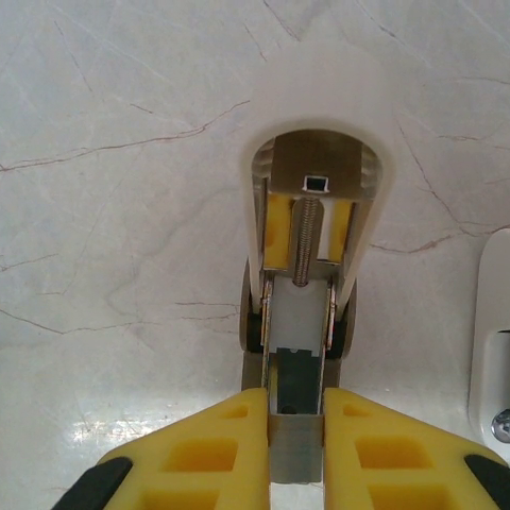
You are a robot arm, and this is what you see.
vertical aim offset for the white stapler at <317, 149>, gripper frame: 6.0 centimetres up.
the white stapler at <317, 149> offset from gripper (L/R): 0.3 centimetres right.
